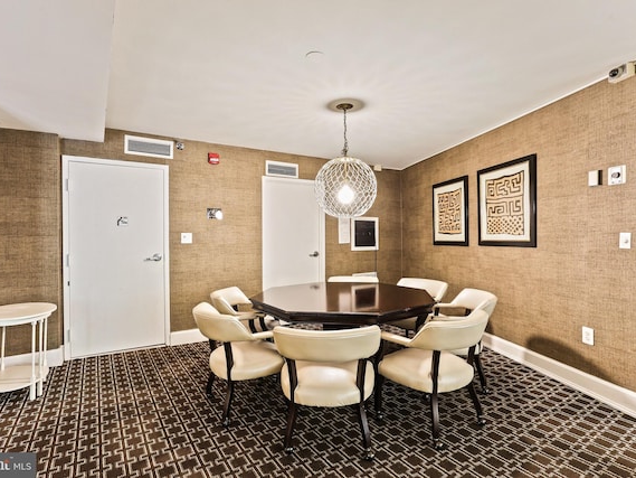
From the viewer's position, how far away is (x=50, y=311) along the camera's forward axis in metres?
2.86

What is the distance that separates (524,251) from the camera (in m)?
3.48

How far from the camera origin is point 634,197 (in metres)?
2.51

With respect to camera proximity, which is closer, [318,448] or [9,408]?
[318,448]

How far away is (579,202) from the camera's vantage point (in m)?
2.91

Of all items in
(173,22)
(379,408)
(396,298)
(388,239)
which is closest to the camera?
(173,22)

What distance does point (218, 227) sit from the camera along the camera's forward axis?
437cm

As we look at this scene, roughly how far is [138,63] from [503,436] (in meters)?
3.49

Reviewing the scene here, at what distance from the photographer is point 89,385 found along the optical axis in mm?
2982

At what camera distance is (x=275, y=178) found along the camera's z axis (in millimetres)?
4739

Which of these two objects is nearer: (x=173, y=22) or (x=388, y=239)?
(x=173, y=22)

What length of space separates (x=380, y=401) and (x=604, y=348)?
1.86 metres

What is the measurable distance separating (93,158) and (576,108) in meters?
4.65

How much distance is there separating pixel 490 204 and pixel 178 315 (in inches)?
152

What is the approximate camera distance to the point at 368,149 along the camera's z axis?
4.71 meters

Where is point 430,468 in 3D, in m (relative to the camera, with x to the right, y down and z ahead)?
(0.62, 1.26, 1.90)

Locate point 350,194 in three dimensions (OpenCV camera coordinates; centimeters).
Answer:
(30, -41, 315)

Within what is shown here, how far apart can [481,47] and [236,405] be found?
10.0 feet

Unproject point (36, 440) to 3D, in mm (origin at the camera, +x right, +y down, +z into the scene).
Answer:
(-1778, 1270, 2171)

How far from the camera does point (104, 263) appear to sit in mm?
3731

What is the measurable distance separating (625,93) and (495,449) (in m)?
2.67

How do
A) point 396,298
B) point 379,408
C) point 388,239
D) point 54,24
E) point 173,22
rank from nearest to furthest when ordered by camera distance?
point 54,24 → point 173,22 → point 379,408 → point 396,298 → point 388,239

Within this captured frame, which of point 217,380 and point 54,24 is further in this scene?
point 217,380
